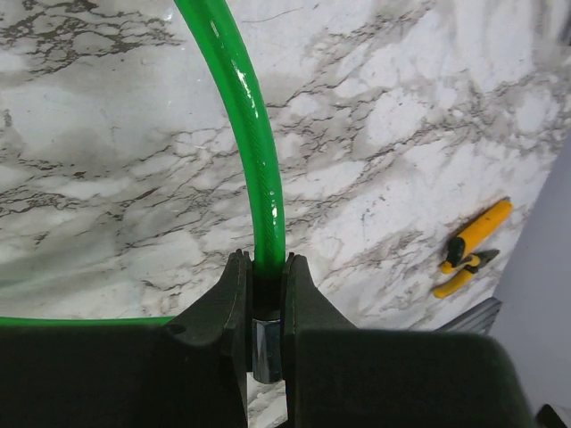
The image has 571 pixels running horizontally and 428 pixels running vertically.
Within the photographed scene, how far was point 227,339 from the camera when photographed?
0.200 ft

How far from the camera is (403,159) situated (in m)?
0.300

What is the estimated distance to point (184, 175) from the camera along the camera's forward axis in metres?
0.193

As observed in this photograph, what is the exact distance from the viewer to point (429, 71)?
10.62 inches

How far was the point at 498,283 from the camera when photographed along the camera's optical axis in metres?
0.652

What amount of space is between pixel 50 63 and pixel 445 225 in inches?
15.27

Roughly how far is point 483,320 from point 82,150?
0.707m

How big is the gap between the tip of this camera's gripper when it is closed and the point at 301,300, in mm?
59

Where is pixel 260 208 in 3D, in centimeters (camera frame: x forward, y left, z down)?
(12.1, 1.0, -0.4)

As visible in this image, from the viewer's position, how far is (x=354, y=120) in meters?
0.248

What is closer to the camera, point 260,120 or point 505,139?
point 260,120

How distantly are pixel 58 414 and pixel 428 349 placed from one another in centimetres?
3.2

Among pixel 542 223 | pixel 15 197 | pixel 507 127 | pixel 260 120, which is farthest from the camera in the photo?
pixel 542 223

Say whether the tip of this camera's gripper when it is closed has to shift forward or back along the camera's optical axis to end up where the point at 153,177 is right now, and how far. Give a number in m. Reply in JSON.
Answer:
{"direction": "forward", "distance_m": 0.035}

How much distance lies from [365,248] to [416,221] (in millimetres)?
72

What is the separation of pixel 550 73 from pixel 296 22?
1.144 feet

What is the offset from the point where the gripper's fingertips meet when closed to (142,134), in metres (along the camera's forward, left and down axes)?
(0.022, 0.065, -0.060)

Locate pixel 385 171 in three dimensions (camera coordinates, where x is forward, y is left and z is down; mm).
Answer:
(294, -82, -39)

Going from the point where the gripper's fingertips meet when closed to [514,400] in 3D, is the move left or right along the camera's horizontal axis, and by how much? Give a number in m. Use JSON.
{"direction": "right", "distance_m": 0.026}

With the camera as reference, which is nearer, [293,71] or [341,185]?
[293,71]

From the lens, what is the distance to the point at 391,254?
1.181 feet

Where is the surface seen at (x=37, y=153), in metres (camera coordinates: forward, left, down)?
(0.150, 0.109, -0.028)

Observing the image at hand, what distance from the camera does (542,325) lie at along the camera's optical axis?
1.983 ft

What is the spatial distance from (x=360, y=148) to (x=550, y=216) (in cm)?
47.0

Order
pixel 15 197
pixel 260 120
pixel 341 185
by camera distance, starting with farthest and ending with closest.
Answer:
1. pixel 341 185
2. pixel 15 197
3. pixel 260 120

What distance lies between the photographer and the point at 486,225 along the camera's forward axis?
43.0 centimetres

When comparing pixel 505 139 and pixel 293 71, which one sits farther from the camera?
pixel 505 139
